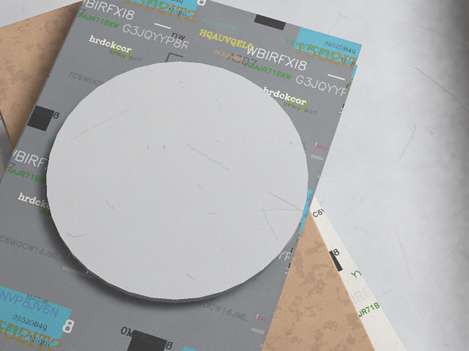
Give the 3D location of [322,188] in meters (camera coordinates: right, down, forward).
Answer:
(0.044, 0.007, 0.608)

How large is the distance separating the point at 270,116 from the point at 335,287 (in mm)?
72

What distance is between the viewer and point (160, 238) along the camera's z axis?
0.45 meters

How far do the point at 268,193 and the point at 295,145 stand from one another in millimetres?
23

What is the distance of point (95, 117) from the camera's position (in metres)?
0.47

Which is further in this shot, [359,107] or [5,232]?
[359,107]

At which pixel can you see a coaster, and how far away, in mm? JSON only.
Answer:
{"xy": [177, 182], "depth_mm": 463}

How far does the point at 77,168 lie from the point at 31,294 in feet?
0.17

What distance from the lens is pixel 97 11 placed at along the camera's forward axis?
1.639 ft

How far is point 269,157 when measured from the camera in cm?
46.8

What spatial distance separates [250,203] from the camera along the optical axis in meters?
0.46

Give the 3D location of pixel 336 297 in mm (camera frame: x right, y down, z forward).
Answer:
(40, 48, 467)

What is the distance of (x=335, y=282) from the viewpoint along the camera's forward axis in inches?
18.50

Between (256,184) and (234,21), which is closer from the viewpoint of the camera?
(256,184)

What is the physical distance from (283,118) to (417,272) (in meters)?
0.15

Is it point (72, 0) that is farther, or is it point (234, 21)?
point (72, 0)

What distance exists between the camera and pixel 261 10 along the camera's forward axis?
651 millimetres

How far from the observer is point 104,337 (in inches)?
17.36
